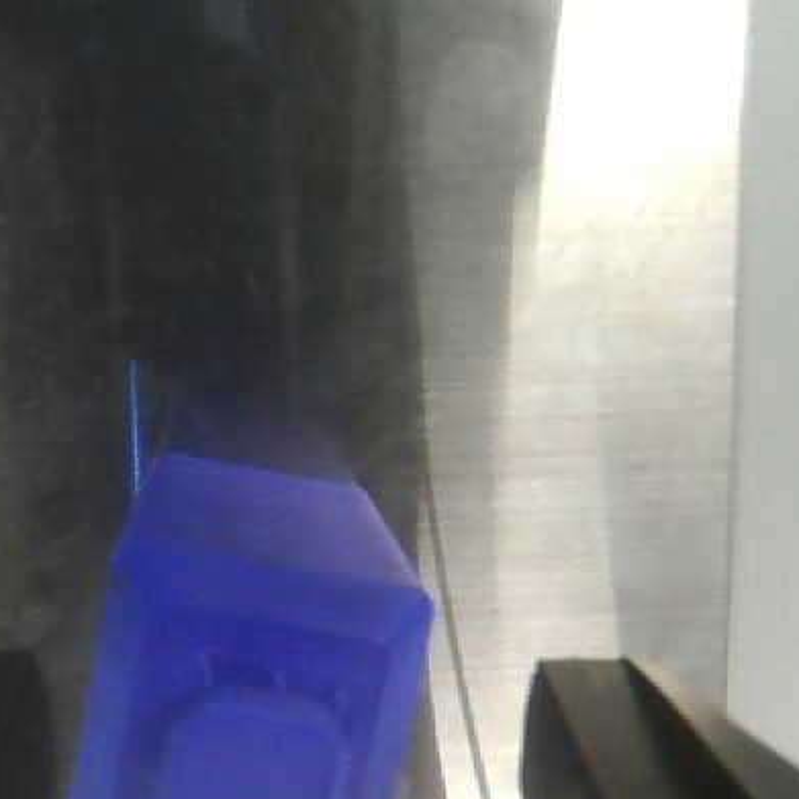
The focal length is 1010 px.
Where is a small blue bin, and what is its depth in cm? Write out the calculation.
Pixel: (258, 683)
Opposite edges: (99, 644), (417, 699)
Span in the image = √((417 − 99)² + (699 − 644)²) = 323 px
Actual span ≈ 4.4 cm
Depth = focal length × actual span ÷ span in the image = 1010 × 4.4 ÷ 323 = 13.8 cm
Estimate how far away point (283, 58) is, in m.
0.185
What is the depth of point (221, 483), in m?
0.179
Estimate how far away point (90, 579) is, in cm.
19.6
